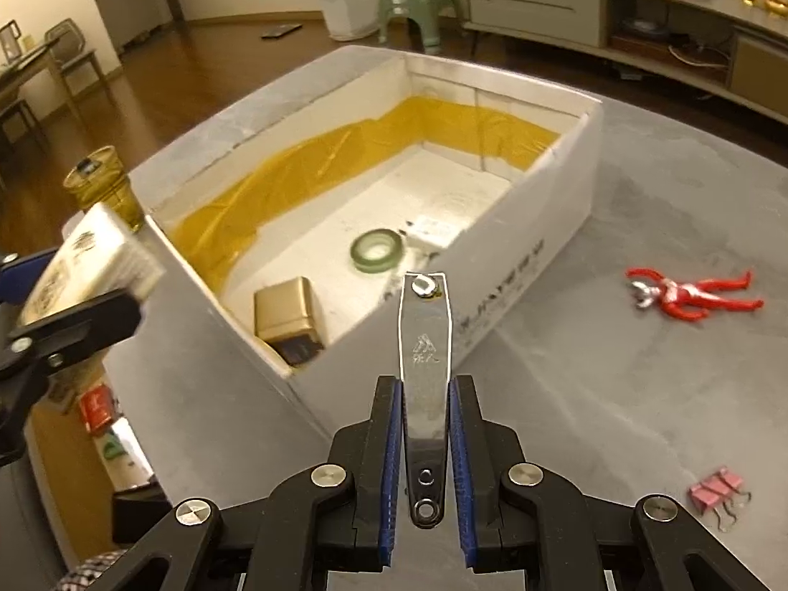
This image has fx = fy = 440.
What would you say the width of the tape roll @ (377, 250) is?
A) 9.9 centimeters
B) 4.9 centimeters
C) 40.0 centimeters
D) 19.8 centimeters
B
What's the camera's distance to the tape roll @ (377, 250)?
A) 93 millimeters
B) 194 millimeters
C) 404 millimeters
C
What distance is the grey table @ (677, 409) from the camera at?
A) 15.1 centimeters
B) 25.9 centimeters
B
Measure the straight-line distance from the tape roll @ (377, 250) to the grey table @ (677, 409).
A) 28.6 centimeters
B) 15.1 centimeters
A
